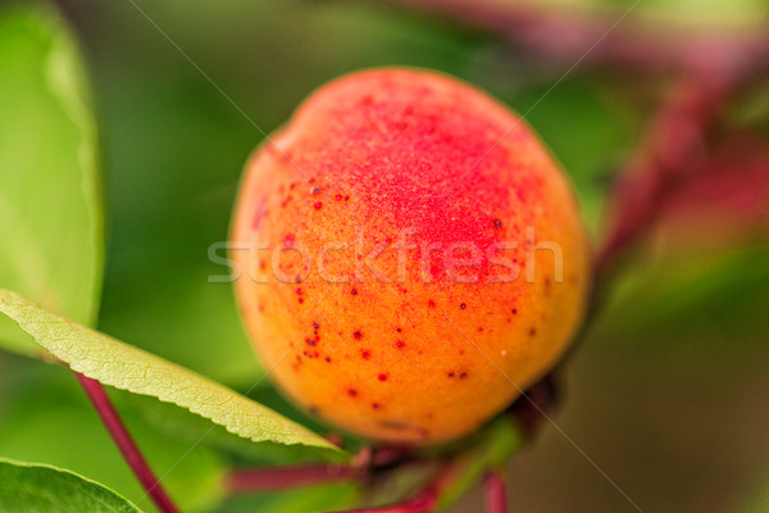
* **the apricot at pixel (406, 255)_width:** 4.5 centimetres
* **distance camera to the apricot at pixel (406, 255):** 14.2 centimetres
